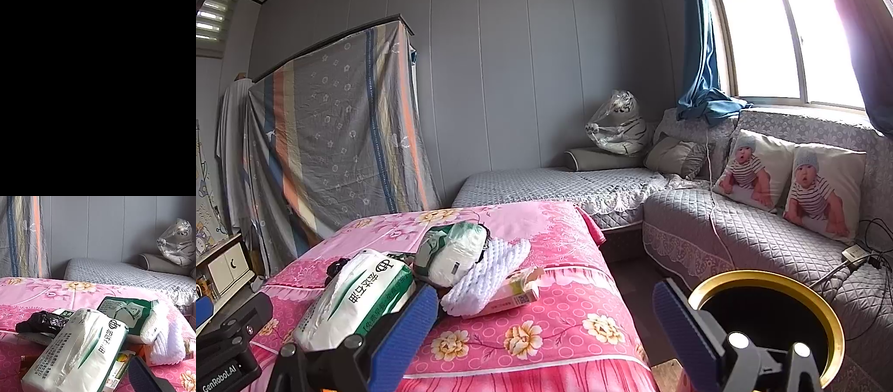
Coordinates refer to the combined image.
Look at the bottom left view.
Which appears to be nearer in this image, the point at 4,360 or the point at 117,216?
the point at 4,360

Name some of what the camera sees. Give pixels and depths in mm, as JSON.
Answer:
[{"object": "white tissue pack", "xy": [77, 359], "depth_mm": 219}, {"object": "black crumpled bag", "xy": [43, 323], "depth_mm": 314}, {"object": "green-white packet", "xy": [127, 316], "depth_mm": 349}, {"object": "white knitted cloth", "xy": [165, 341], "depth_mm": 310}]

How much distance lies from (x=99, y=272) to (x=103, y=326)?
128.8cm

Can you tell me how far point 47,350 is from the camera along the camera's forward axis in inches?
9.14

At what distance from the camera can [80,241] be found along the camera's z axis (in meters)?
2.039

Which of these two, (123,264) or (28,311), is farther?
(123,264)

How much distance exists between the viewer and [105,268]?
177.1cm

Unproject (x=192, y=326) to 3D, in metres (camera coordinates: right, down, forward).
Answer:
(0.693, 0.215, 1.237)

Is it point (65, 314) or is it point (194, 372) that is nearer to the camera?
point (194, 372)

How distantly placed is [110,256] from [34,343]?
188.5 cm

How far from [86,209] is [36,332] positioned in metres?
1.870

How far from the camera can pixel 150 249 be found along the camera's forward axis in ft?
7.133

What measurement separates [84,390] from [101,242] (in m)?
2.000

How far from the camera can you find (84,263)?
5.974 feet

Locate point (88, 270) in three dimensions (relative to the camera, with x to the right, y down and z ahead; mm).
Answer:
(-76, -199, 1583)

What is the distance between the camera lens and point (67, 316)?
431 millimetres

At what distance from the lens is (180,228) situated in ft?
5.944

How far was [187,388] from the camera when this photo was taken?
0.264 meters
